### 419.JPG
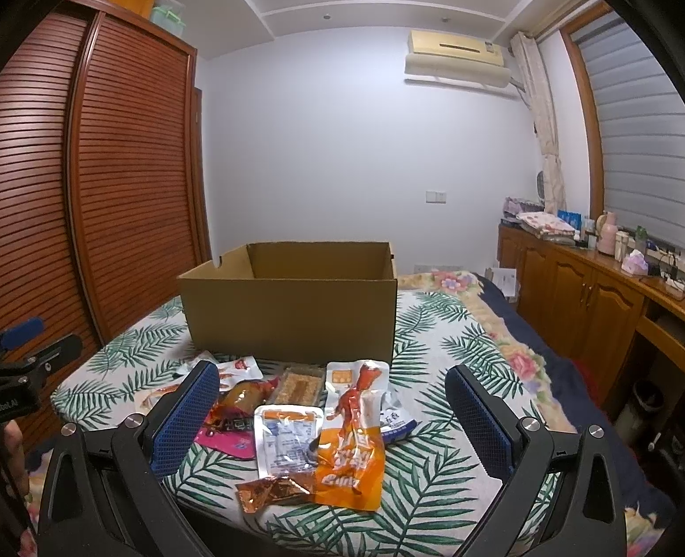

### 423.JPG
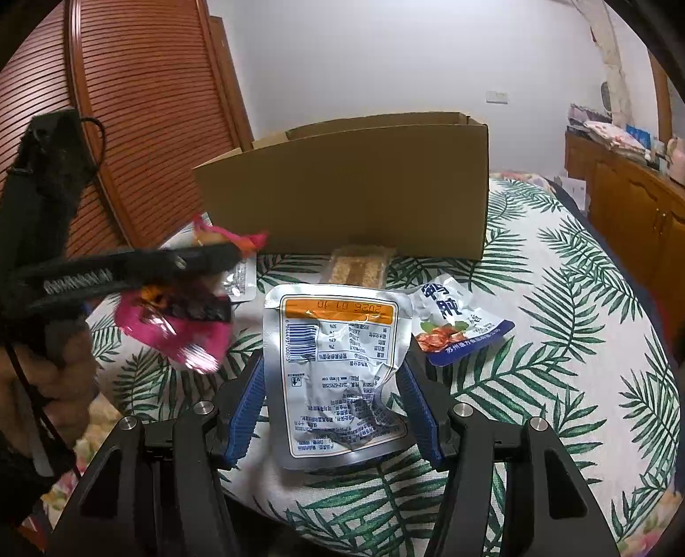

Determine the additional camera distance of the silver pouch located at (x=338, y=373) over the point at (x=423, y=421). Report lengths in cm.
Roughly 2.8 centimetres.
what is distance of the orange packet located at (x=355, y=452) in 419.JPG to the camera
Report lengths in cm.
Roughly 19.1 centimetres.
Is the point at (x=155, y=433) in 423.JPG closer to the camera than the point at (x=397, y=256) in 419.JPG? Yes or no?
Yes.
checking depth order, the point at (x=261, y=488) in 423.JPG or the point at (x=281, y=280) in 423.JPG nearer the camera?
The point at (x=261, y=488) in 423.JPG.
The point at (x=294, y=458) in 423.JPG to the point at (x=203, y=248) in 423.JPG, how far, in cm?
Roughly 11.4 centimetres.
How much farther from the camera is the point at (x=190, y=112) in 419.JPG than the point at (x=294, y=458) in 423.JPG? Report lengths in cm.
96.0 centimetres.
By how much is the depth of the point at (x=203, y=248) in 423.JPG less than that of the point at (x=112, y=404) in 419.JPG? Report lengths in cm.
9.8 centimetres.
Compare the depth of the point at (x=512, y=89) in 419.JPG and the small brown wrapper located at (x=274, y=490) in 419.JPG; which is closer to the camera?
The small brown wrapper located at (x=274, y=490) in 419.JPG.
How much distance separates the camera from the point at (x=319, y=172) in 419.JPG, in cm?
Roughly 203.8 centimetres.
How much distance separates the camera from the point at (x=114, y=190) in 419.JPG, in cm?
Roughly 67.9 centimetres.
